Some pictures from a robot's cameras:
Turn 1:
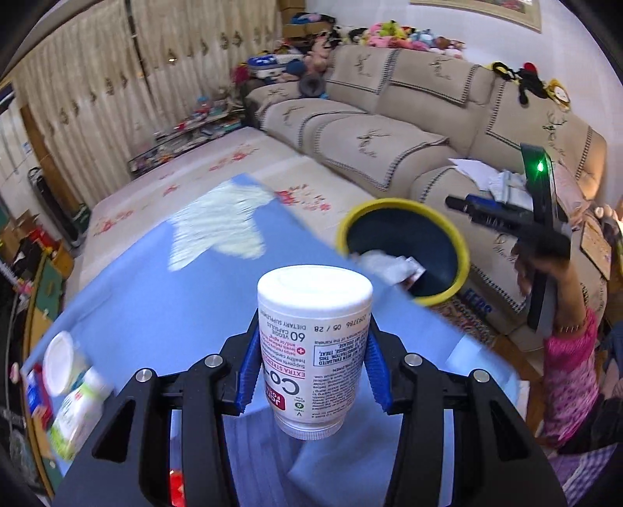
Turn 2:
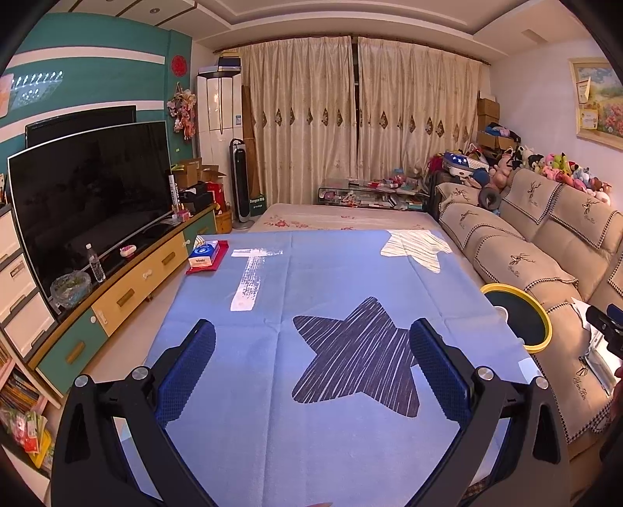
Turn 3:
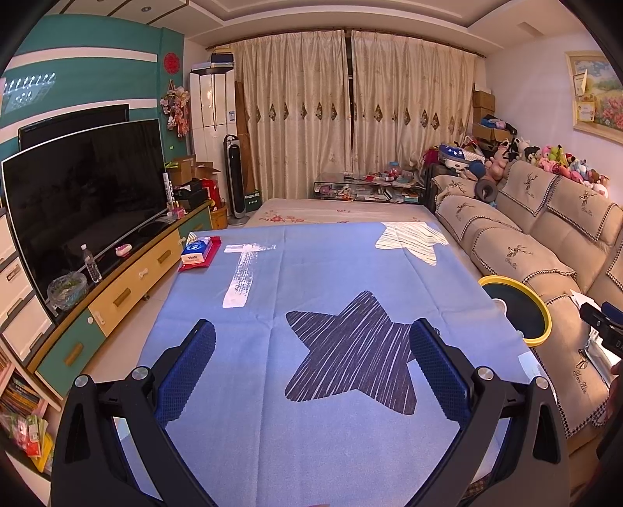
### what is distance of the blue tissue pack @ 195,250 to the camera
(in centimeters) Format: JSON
{"answer_cm": 40.5}

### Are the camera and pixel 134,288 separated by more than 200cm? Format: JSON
{"answer": false}

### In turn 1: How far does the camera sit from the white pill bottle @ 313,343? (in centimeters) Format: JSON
{"answer_cm": 7.8}

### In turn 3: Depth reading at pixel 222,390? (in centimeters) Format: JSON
{"answer_cm": 22.2}

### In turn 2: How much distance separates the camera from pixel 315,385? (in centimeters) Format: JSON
{"answer_cm": 23.9}

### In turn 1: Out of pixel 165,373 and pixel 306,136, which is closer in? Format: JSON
{"answer": "pixel 165,373"}

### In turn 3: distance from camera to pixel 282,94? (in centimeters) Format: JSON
{"answer_cm": 233.6}

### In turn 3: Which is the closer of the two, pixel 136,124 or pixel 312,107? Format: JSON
{"answer": "pixel 136,124"}

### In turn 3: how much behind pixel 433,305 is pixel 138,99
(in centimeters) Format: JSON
{"answer_cm": 105.3}

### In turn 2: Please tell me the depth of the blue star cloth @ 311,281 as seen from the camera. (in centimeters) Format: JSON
{"answer_cm": 41.0}

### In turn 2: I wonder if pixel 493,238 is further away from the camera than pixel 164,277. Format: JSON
{"answer": false}

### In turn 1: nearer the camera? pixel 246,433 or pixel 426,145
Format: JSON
{"answer": "pixel 246,433"}

